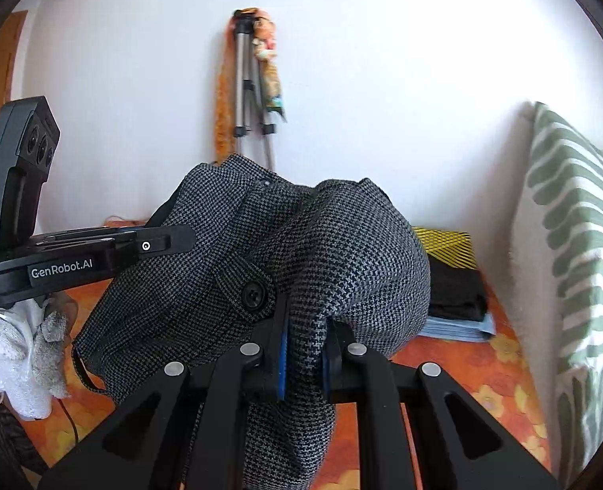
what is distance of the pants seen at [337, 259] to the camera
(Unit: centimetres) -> About 9.8 cm.
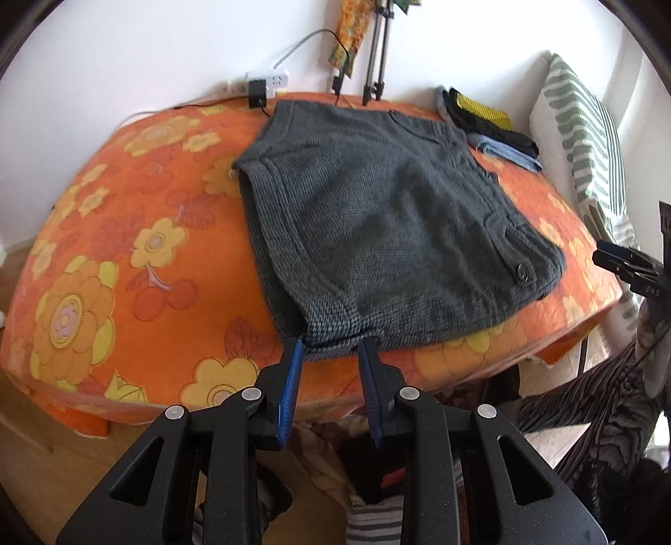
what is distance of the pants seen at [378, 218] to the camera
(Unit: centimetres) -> About 24.4 cm.
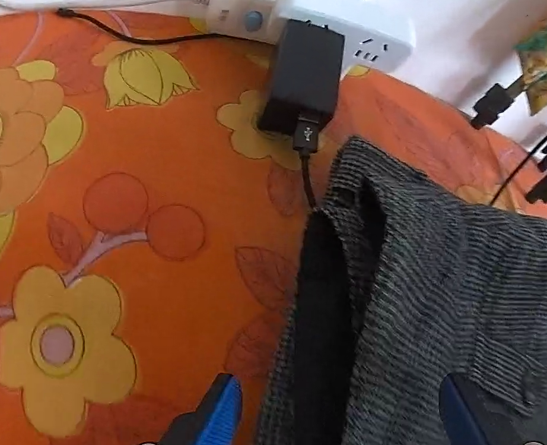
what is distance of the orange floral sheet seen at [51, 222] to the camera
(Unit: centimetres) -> About 15.5 cm.
